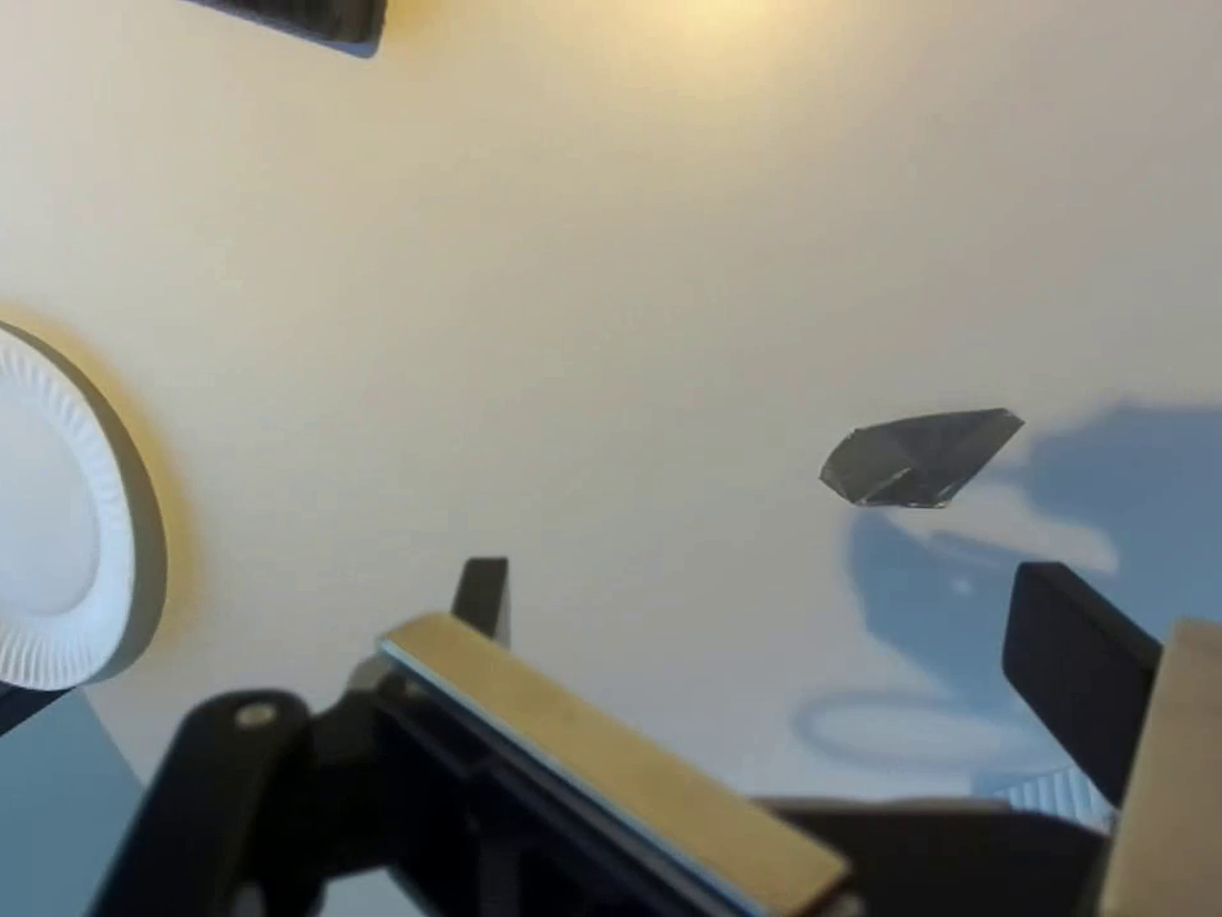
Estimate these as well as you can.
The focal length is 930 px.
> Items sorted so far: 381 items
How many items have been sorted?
381 items
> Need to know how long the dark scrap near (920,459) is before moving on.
6.5 cm
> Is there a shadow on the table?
Yes, on the right side.
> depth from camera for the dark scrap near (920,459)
35.4 cm
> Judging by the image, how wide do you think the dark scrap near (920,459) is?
3.7 cm
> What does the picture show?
A gripper reaches over a pale table with a small dark crumpled piece, a white ridged-rim plate at the left and a dark object at the top edge.
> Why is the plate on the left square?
It's round, not square.
